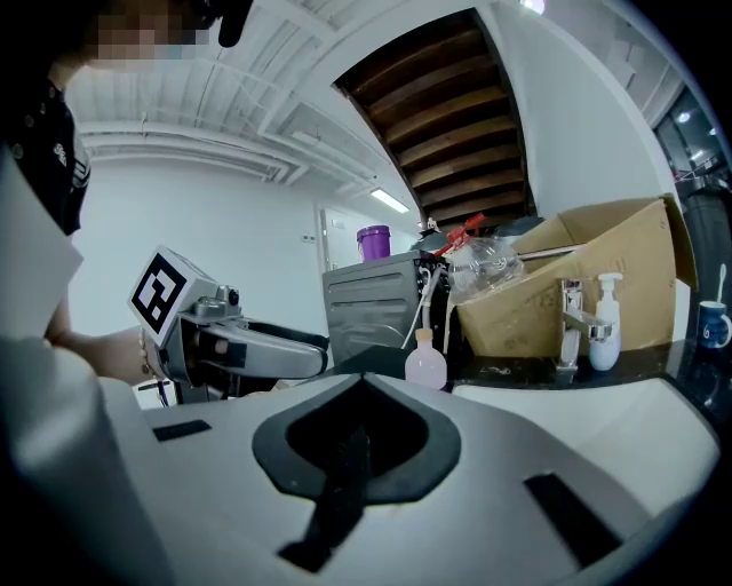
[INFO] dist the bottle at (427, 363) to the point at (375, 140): 226 centimetres
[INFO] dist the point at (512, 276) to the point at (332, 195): 289 centimetres
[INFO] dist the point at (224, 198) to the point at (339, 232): 168 centimetres
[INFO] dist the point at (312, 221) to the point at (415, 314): 229 centimetres
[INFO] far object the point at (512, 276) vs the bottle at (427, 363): The point at (512, 276)
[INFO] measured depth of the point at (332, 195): 265 centimetres
